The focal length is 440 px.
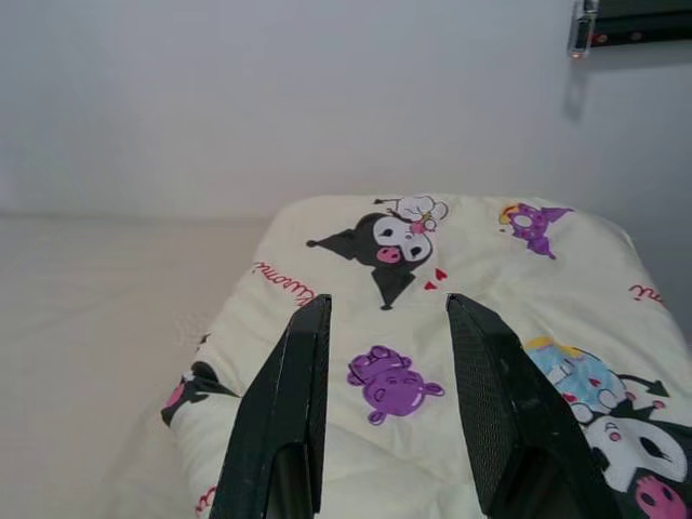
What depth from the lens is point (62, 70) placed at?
901 mm

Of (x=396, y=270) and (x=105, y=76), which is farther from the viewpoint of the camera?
(x=105, y=76)

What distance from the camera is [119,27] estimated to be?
2.742ft

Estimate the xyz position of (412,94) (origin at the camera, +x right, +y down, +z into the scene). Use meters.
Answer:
(0.122, -0.291, 0.803)

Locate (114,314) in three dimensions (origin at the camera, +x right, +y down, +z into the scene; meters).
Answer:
(-0.414, 0.108, 0.782)

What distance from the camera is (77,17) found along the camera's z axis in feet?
2.756

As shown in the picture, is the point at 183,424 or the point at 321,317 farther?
the point at 183,424

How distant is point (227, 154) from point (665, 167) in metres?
0.843

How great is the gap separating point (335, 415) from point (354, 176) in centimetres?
53.3

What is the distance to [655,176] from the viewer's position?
805 mm

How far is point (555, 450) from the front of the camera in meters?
0.068

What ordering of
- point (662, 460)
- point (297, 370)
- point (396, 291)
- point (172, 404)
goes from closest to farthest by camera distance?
point (297, 370) → point (662, 460) → point (172, 404) → point (396, 291)

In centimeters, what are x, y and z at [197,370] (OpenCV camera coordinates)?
(-19.0, 14.9, 56.2)

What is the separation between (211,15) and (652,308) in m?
0.860

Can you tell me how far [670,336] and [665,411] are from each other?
0.402 ft

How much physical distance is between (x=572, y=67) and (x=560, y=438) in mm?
830

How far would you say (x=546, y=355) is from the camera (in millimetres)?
530

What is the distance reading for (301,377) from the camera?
3.04 inches

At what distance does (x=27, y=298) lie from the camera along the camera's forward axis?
33.17 inches

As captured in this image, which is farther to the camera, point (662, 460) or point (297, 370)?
point (662, 460)

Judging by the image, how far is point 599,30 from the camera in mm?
691

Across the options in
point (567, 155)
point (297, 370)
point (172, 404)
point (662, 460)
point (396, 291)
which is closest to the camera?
point (297, 370)

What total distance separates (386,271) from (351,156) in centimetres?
29.2
